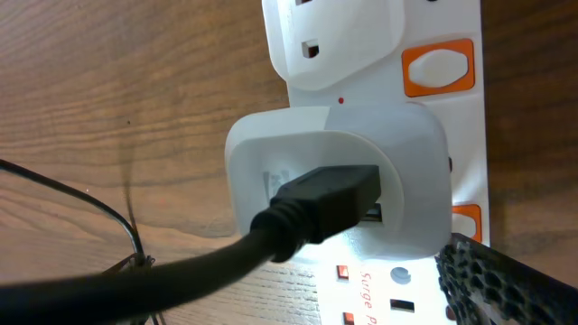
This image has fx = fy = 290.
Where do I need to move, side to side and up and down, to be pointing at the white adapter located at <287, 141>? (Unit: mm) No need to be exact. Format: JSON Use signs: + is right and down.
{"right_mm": 1, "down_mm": -43}
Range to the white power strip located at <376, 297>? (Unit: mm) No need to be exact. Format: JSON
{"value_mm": 113}
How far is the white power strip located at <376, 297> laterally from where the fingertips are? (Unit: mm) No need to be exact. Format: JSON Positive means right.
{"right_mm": 35}
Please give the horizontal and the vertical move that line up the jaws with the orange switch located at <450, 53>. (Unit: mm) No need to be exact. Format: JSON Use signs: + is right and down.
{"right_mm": 50, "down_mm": -64}
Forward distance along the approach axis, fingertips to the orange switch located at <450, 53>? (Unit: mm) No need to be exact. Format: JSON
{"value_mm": 23}
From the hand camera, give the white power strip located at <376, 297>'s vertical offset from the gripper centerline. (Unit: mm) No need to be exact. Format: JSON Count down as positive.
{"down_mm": 24}
